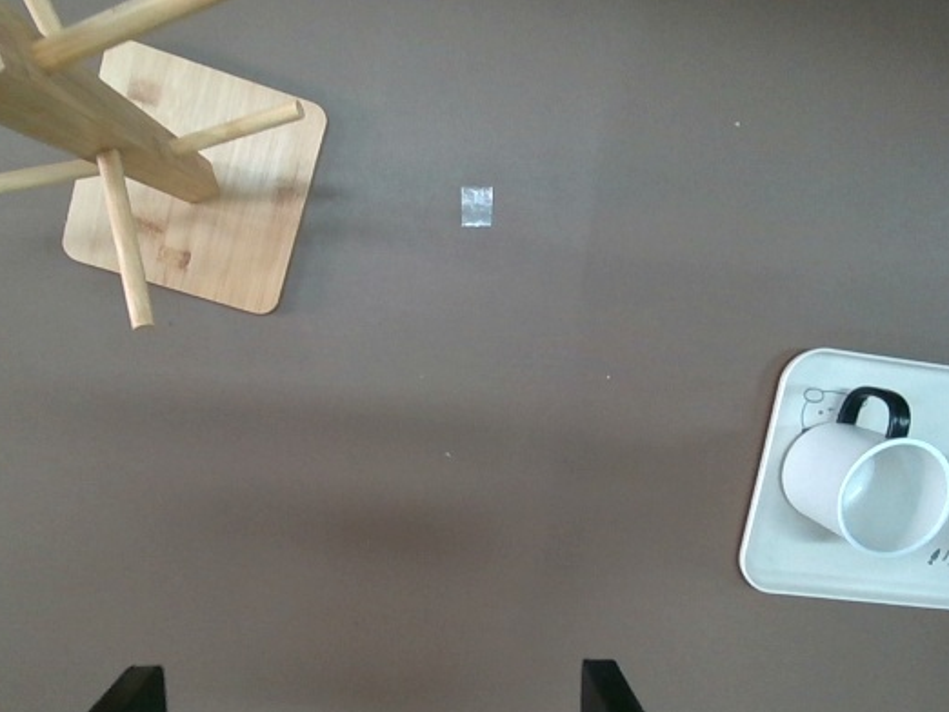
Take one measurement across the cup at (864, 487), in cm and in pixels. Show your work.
Real size ≈ 9.3 cm
Edge pixels: (822, 525), (919, 440)
Apparent size = √((919 − 822)² + (525 − 440)²) = 129 px
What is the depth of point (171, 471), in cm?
55.9
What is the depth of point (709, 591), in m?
0.62
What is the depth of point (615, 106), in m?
0.54
